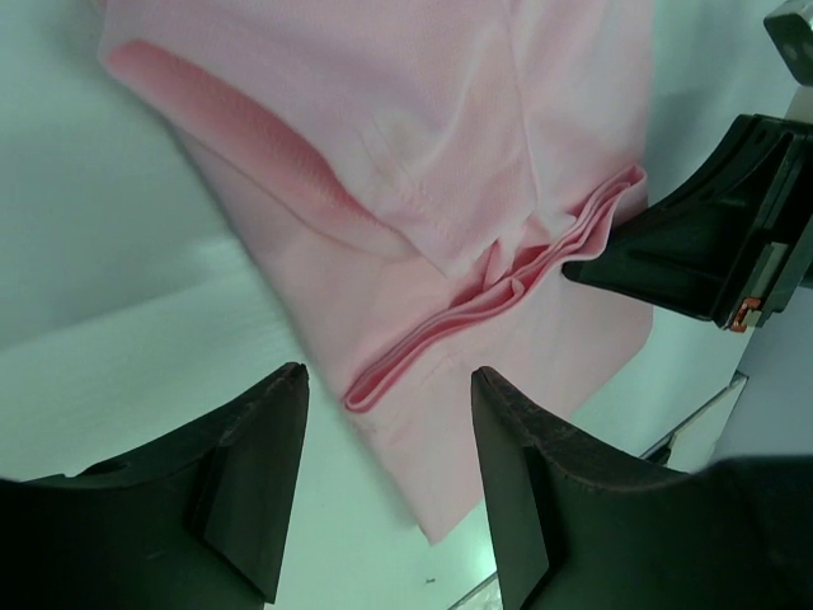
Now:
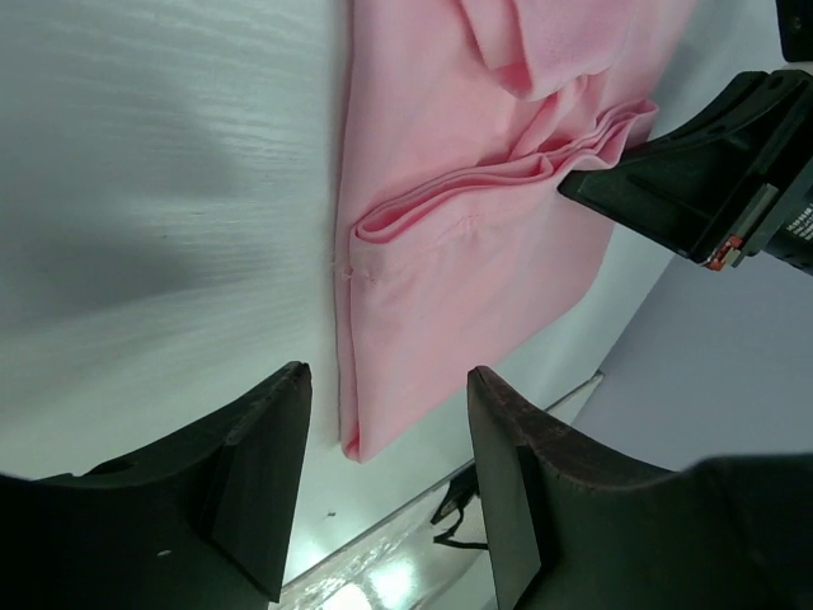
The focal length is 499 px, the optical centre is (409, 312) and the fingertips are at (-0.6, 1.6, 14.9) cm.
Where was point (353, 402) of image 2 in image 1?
[408, 503]
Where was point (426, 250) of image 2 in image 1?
[414, 395]
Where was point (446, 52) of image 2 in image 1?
[370, 266]
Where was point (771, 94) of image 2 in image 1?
[757, 150]
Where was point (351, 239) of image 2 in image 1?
[344, 410]
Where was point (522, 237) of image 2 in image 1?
[529, 335]
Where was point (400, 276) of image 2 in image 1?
[398, 420]
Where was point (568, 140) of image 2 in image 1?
[544, 246]
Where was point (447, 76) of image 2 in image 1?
[385, 269]
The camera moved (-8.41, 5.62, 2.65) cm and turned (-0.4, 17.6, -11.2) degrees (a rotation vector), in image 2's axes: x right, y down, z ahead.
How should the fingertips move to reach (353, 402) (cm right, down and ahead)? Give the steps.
Match in image 1: (408, 503)
Lens distortion: small
Corrected for the turn = (408, 503) rotated by (0.4, -17.6, 11.2) degrees = (211, 491)
Disparity in x = 211 - 353 = -142 px
Pixels from centre = 211 - 409 = -198 px
Depth = (focal length · move right - pixels from centre · move ahead) / disparity = (499 · (-8.41) - (-198) · 2.65) / (-142) = (-4196.59 - (-524.7)) / (-142) = -3671.89 / (-142) = 25.9 cm
Right of the camera = (x - centre x) · depth / focal length = (353 - 409) · 25.9 / 499 = -2.9 cm
Down from the camera = (y - centre y) · depth / focal length = (402 - 312) · 25.9 / 499 = 4.7 cm
From the fingertips = (right, down, depth) - fingertips = (-2.9, 4.7, 25.9) - (-0.6, 1.6, 14.9) = (-2.3, 3.1, 11.0) cm
Between the fingers? no
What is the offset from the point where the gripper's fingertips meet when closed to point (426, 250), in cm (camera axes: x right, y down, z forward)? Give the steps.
Match in image 1: (414, 395)
Lens distortion: small
Corrected for the turn = (414, 395) rotated by (0.4, -17.6, 11.2) degrees = (240, 379)
Disparity in x = 240 - 426 = -186 px
Pixels from centre = 240 - 409 = -169 px
Depth = (focal length · move right - pixels from centre · move ahead) / disparity = (499 · (-8.41) - (-169) · 2.65) / (-186) = (-4196.59 - (-447.85)) / (-186) = -3748.74 / (-186) = 20.2 cm
Right of the camera = (x - centre x) · depth / focal length = (426 - 409) · 20.2 / 499 = 0.7 cm
Down from the camera = (y - centre y) · depth / focal length = (250 - 312) · 20.2 / 499 = -2.5 cm
From the fingertips = (right, down, depth) - fingertips = (0.7, -2.5, 20.2) - (-0.6, 1.6, 14.9) = (1.3, -4.1, 5.3) cm
Between the fingers? no
